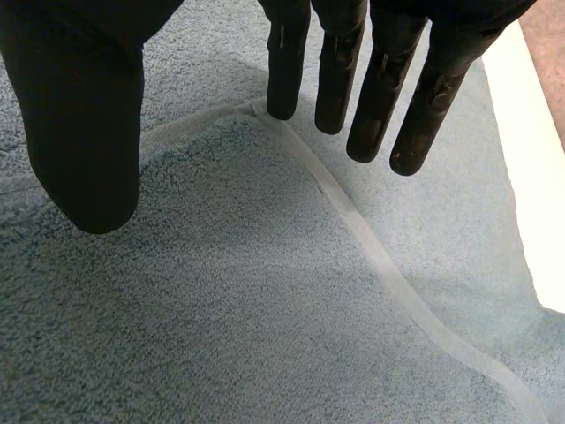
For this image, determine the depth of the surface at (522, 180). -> About 391mm.
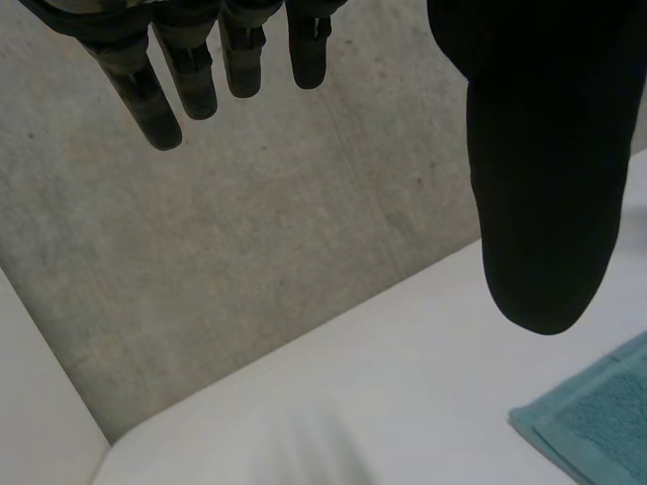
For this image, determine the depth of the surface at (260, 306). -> About 676mm.
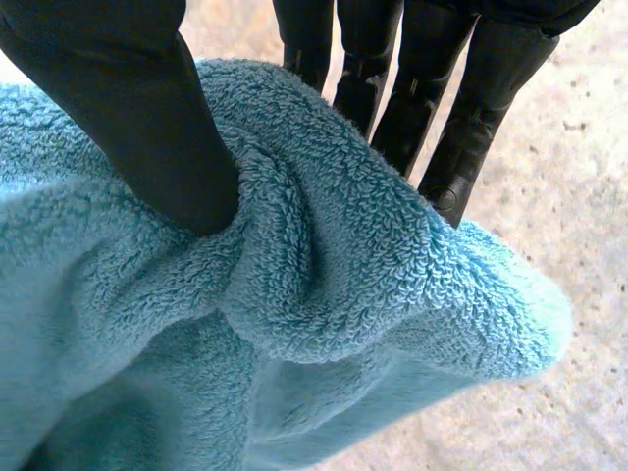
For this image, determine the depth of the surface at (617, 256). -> About 442mm.
